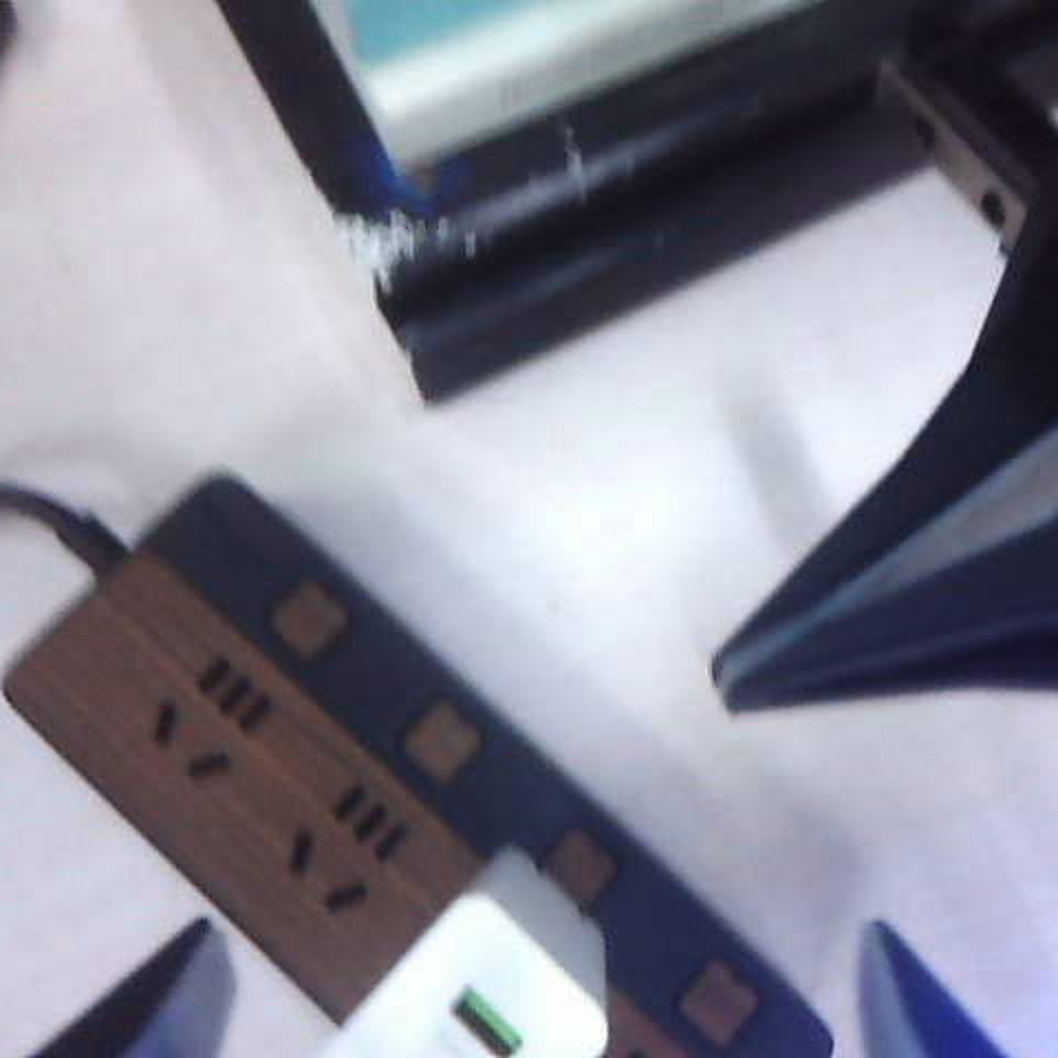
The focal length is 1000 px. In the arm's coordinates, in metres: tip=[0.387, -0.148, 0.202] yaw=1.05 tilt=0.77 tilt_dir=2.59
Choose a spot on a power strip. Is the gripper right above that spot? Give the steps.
Power strip: at (256, 715)
Spot straight below the gripper: (576, 857)
Gap right in the picture ≈ -0.074 m
Gap up in the picture ≈ 0.030 m
Picture right, in the arm's axes = (cos(yaw), sin(yaw)) = (cos(1.05), sin(1.05)) = (0.498, 0.867)
Picture up, in the arm's axes = (-sin(yaw), cos(yaw)) = (-0.867, 0.498)
Move = gap right × picture right + gap up × picture up = -0.074 × (0.498, 0.867) + 0.030 × (-0.867, 0.498) = (-0.063, -0.049) m
New position = tip + move = (0.387, -0.148) + (-0.063, -0.049) = (0.324, -0.197) m
Length of the move = √((-0.063)² + (-0.049)²) = 0.080 m
Lined up (within 0.02 m)? 0.080 ≥ 0.02, so no
